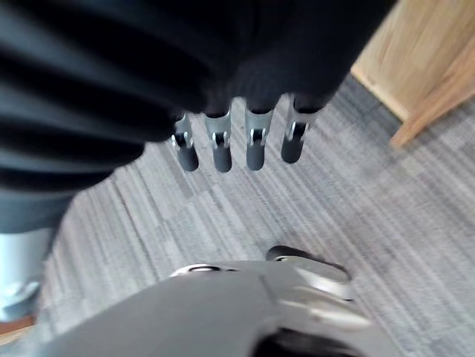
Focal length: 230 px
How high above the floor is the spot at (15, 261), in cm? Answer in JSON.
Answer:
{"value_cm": 50.5}
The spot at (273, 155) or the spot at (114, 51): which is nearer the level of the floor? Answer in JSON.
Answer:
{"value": "spot at (273, 155)"}
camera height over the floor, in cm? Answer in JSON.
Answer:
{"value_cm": 59.2}
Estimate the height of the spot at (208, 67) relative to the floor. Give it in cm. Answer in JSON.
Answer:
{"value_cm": 52.4}
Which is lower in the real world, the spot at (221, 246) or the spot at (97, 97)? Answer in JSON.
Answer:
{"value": "spot at (221, 246)"}
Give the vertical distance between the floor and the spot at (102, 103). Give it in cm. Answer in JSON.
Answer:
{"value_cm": 53.8}
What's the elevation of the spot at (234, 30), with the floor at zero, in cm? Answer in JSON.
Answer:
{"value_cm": 53.2}
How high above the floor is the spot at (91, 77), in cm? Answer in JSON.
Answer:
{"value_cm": 54.5}
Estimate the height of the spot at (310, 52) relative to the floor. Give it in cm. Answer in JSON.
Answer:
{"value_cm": 51.2}
